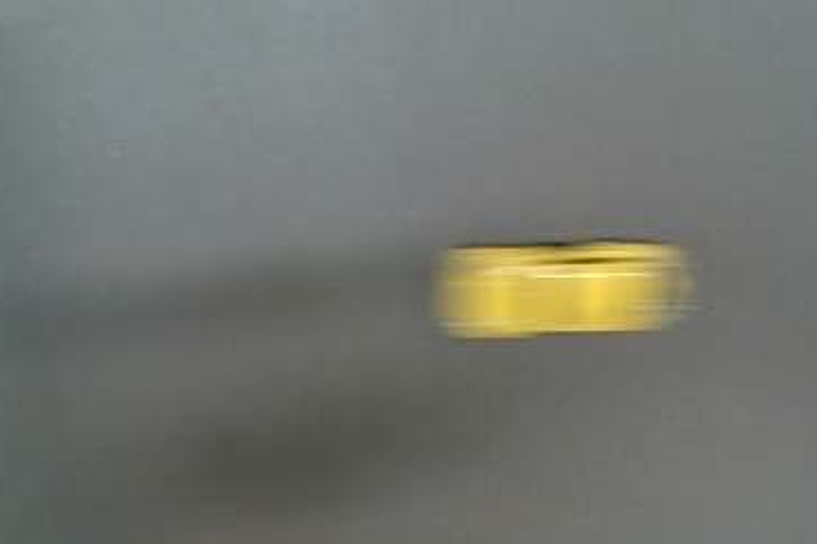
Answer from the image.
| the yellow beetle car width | 1.8 inches |
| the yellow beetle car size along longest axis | 5.4 inches |
